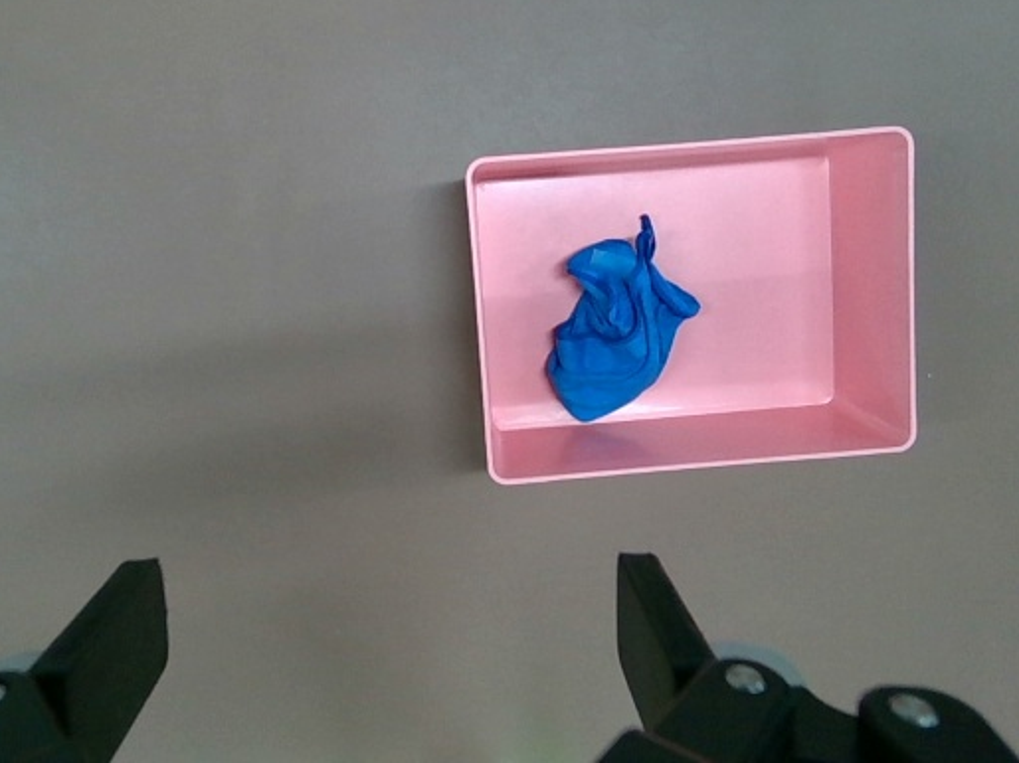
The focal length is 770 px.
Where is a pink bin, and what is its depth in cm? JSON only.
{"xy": [786, 230], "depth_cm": 64.2}
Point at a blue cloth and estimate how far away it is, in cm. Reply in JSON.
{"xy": [610, 348], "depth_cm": 62.0}
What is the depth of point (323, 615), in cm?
68.4
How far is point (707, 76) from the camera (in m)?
0.625
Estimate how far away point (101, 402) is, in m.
0.658
